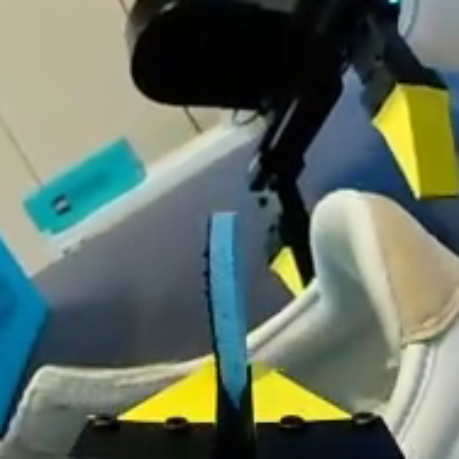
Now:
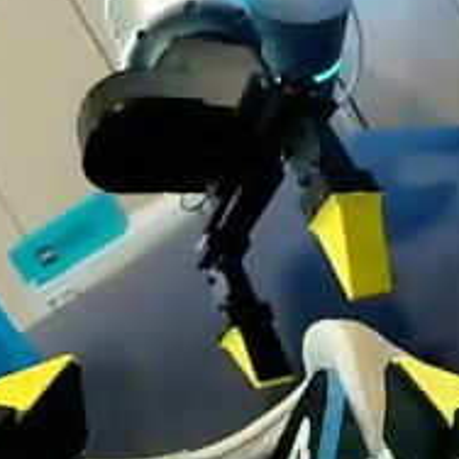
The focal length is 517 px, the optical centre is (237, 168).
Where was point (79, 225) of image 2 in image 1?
[95, 175]
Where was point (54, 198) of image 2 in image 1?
[71, 149]
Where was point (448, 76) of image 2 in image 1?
out of view
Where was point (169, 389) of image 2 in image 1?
[178, 328]
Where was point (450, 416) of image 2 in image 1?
moved
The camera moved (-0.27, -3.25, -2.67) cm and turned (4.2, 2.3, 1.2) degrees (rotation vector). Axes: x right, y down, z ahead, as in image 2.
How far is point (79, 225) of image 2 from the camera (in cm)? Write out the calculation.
Same point in image 1: (95, 175)
Lens distortion: too large to triangulate
Depth by eye ≈ 170.6 cm
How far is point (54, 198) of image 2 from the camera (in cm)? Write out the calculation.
Same point in image 1: (71, 149)
Lens distortion: too large to triangulate
Depth by eye ≈ 227.0 cm
